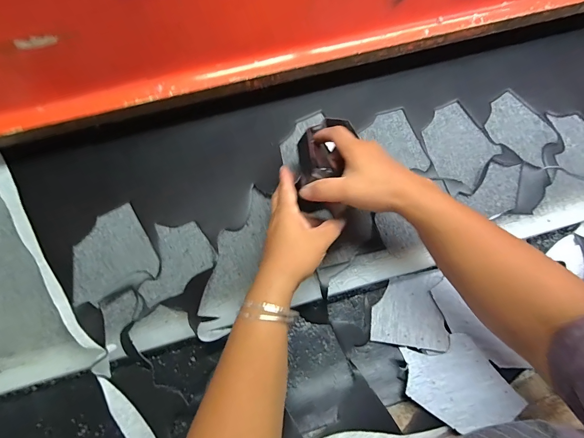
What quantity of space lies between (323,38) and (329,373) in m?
0.442

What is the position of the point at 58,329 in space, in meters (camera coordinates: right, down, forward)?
(-0.281, 0.133, 0.391)

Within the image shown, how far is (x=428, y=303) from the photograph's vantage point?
0.441m

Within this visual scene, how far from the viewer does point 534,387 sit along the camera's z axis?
39.1 cm

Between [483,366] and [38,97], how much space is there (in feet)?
2.080

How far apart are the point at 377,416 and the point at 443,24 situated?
1.773 ft

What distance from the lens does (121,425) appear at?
384 millimetres

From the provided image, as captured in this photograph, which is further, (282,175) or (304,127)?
(304,127)

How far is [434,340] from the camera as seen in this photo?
0.416 meters

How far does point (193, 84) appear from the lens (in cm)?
43.5

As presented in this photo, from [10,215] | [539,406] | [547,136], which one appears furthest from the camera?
[547,136]

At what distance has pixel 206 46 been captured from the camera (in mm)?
399

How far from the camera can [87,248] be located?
0.426 m

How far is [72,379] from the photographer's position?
1.322 feet

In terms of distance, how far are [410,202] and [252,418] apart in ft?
0.844

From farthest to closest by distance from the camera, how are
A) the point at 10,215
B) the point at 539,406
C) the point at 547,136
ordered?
the point at 547,136
the point at 10,215
the point at 539,406

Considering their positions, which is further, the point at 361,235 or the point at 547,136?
the point at 547,136

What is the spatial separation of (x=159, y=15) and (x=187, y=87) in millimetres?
93

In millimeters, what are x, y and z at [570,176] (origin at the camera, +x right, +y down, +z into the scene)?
(409, -62, 478)

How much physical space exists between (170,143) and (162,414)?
368 mm

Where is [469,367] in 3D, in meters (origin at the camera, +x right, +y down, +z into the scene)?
(0.216, 0.181, 0.396)

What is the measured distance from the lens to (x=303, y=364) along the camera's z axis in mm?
416

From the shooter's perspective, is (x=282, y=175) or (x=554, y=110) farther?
(x=554, y=110)
